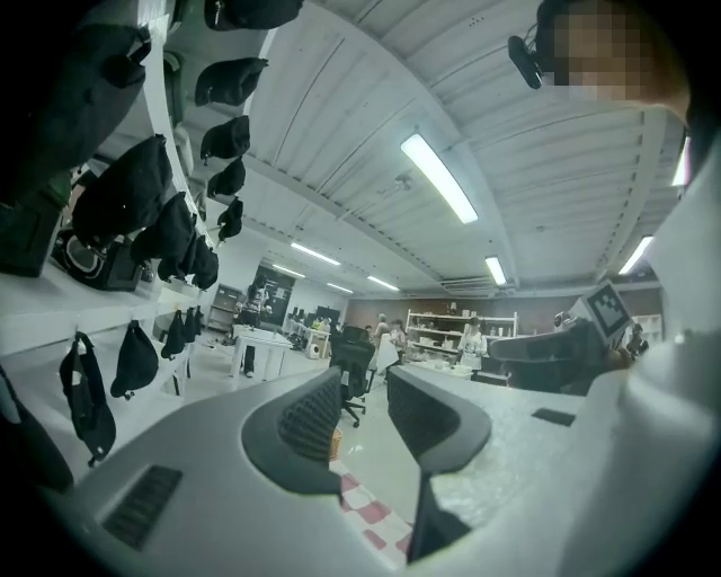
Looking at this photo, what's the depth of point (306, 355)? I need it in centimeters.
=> Maybe 421.3 cm.
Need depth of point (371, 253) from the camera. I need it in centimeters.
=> About 389.7 cm from the camera.
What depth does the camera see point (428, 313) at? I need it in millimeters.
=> Its depth is about 4652 mm.
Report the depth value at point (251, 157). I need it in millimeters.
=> It's about 1672 mm away.
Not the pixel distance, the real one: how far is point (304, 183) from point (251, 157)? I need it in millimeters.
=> They're about 814 mm apart.
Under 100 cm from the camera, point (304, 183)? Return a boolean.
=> False
